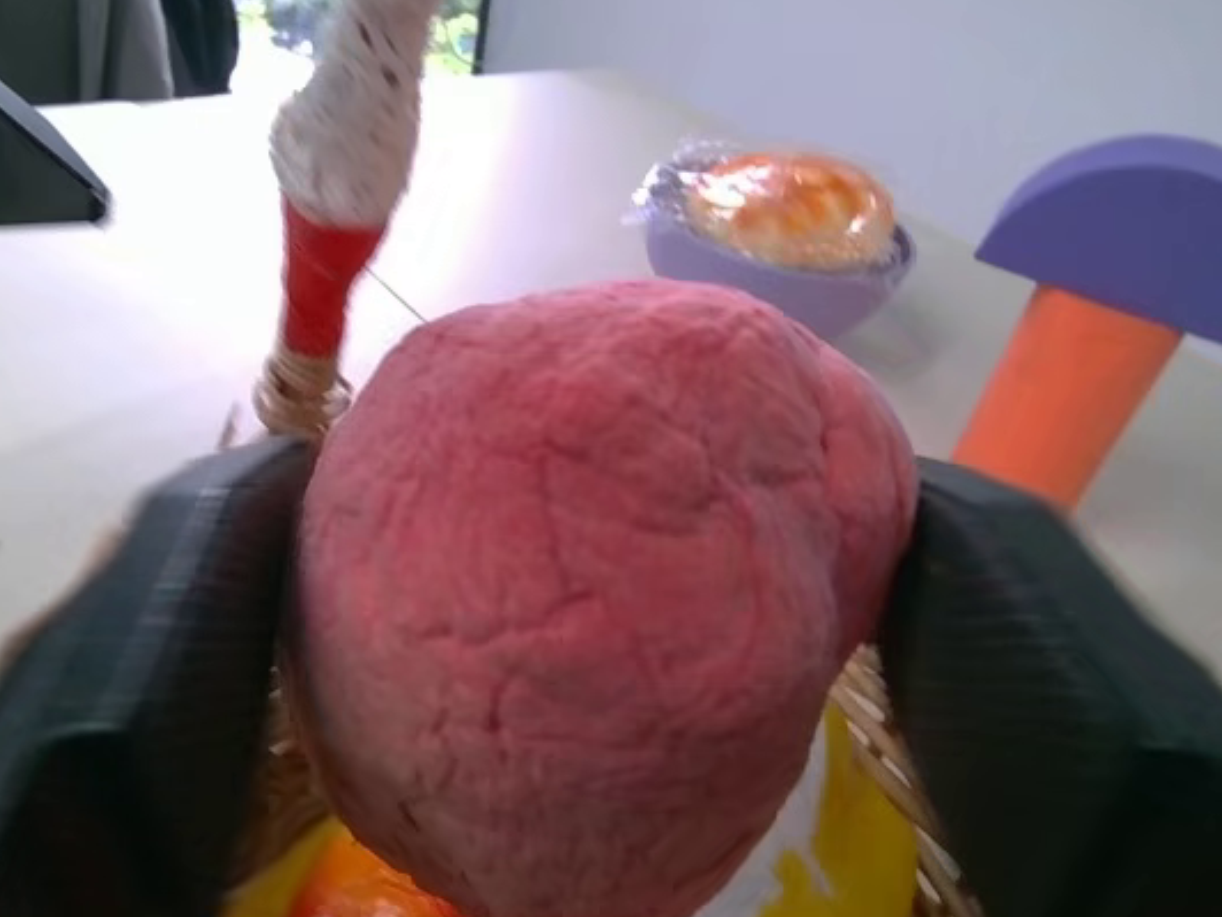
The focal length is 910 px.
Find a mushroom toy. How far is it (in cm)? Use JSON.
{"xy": [1101, 313], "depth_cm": 31.2}
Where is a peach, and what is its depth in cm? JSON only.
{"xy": [591, 603], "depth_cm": 6.5}
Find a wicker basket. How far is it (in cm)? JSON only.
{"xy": [288, 401], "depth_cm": 16.4}
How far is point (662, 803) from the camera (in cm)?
6.6
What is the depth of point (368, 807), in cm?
7.5
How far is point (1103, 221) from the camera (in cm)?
30.2
